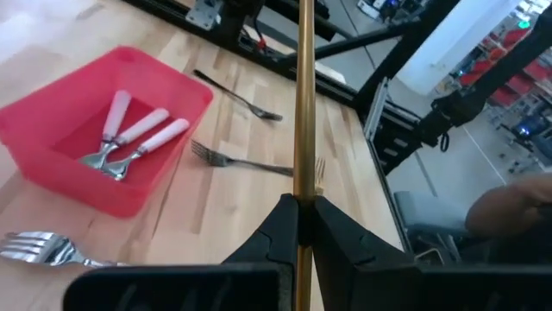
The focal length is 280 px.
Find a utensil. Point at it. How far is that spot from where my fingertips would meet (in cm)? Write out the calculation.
Where the fingertips would meet: at (304, 207), depth: about 11.0 cm
Utensil: at (43, 247), depth: about 21.5 cm
Forward = object depth - fingertip depth = 21.5 - 11.0 = 10.5 cm
Right of the fingertips: about -19.3 cm
Down from the fingertips: about 5.1 cm
Total distance = sqrt(forward^2 + right^2 + down^2) = sqrt(10.5^2 + (-19.3)^2 + 5.1^2) = 22.6 cm
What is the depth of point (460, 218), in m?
0.700
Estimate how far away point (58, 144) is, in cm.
28.7
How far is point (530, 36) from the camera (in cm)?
62.7
